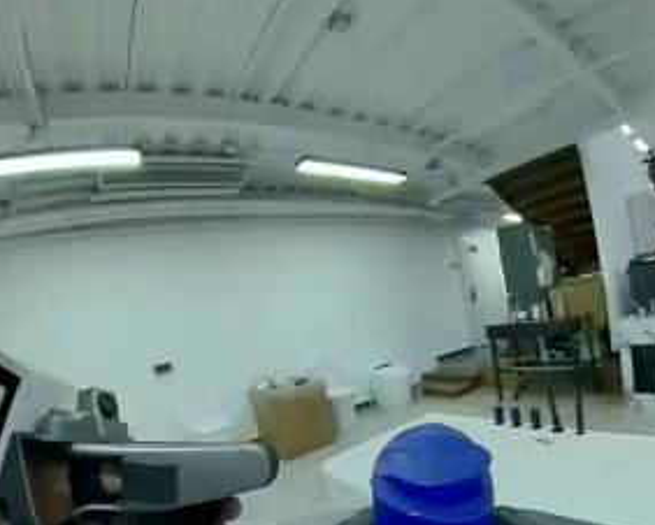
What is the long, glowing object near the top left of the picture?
A ceiling light
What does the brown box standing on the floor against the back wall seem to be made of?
It seems to be made of cardboard.
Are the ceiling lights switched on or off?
The ceiling lights are switched on.
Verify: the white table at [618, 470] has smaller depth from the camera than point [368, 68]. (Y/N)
Y
